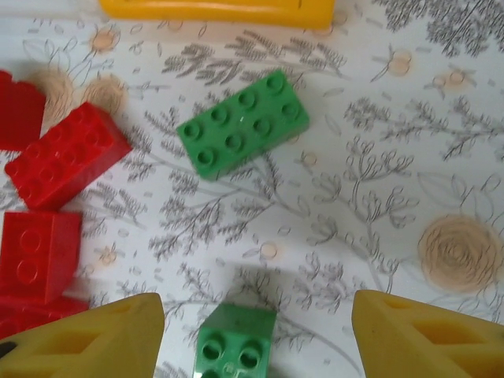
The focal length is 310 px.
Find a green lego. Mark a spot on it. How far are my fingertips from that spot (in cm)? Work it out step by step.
Where the fingertips would meet: pixel (258, 305), depth ≈ 9.3 cm
Green lego: pixel (264, 114), depth ≈ 15.5 cm
Ahead = object depth - fingertip depth = 15.5 - 9.3 = 6.2 cm
Right of the fingertips ≈ 0.4 cm
Down from the fingertips ≈ -7.3 cm
Distance = sqrt(ahead^2 + right^2 + down^2) = sqrt(6.2^2 + 0.4^2 + (-7.3)^2) = 9.6 cm
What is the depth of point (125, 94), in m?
0.189
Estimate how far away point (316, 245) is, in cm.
16.5
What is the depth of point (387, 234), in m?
0.161
